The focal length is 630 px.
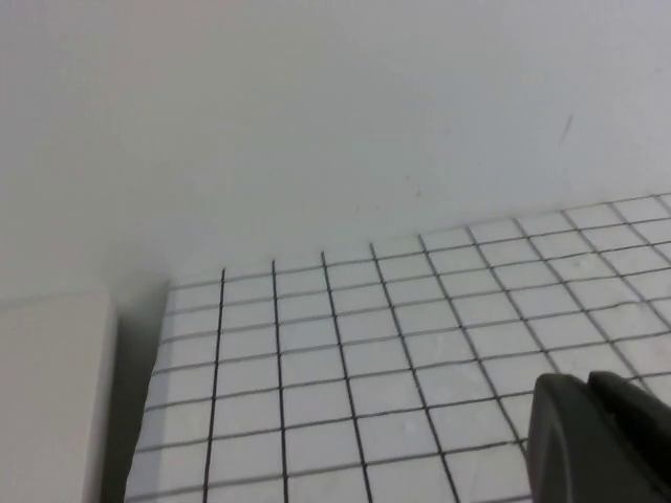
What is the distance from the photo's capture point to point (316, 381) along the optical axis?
46.8 centimetres

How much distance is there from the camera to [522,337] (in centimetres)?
48.6

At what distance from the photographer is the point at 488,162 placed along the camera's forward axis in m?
0.603

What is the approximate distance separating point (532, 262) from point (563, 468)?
50.3cm

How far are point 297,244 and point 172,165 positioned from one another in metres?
0.141

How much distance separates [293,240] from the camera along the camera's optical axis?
2.010ft

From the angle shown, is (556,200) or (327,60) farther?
(556,200)

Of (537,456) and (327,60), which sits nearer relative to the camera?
(537,456)

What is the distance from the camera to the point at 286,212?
59.4 centimetres

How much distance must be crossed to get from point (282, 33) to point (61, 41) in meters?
0.166

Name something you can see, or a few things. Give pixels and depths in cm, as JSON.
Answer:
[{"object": "pale white block", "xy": [53, 397], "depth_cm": 48.7}]

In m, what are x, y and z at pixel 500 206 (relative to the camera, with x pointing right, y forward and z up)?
(0.169, 0.633, 0.053)

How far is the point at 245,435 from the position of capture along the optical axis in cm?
42.9

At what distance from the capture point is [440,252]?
23.75 inches

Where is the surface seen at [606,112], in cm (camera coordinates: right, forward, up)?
(25.6, 59.5, 13.8)

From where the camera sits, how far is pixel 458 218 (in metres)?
0.633

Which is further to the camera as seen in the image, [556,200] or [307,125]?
[556,200]

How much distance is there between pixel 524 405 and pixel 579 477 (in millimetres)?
367
